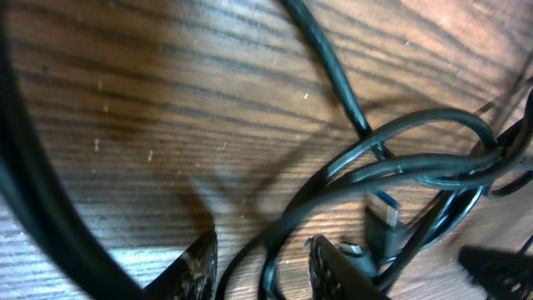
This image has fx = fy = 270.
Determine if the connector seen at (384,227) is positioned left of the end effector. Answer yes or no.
no

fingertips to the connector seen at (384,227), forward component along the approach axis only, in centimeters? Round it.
3 centimeters

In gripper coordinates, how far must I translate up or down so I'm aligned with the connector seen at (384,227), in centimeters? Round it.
down by 2 centimeters

